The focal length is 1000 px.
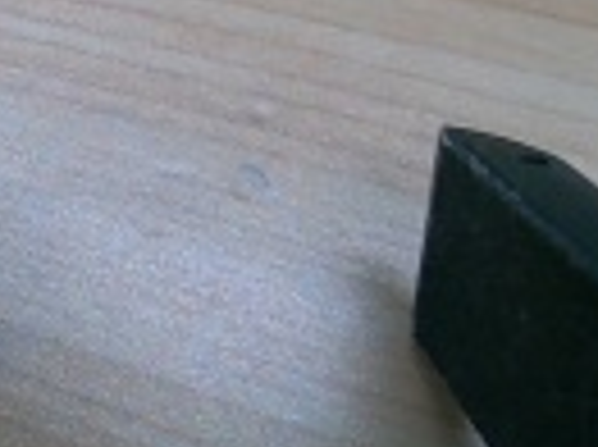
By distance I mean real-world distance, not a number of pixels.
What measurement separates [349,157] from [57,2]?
0.04 m

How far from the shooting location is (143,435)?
10.1cm

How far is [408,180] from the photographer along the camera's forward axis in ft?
0.39

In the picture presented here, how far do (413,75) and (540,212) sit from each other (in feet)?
0.16

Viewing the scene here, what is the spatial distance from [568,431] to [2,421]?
0.05 metres

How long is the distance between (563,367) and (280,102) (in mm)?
56

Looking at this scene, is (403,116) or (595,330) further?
(403,116)

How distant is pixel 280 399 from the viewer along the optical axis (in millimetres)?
105

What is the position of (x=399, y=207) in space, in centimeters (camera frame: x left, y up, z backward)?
(-1.1, 0.2, -11.8)

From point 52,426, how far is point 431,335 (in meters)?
0.04

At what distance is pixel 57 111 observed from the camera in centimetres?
11.6

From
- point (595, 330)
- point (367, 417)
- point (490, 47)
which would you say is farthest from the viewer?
point (490, 47)

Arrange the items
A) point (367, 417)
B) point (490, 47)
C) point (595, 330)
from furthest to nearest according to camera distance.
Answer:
point (490, 47) → point (367, 417) → point (595, 330)

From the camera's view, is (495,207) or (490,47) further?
(490,47)

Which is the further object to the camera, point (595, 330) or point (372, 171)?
point (372, 171)

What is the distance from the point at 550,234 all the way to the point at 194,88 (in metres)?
0.06

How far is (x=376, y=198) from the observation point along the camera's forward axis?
0.387 ft

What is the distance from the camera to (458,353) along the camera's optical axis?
101mm

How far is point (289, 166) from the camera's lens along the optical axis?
0.12 metres

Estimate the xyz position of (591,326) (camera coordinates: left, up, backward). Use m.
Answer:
(-0.019, -0.007, -0.073)

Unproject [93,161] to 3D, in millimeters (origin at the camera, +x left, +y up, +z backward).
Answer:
(24, 7, -113)

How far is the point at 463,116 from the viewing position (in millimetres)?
125

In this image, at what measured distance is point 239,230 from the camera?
11.3cm
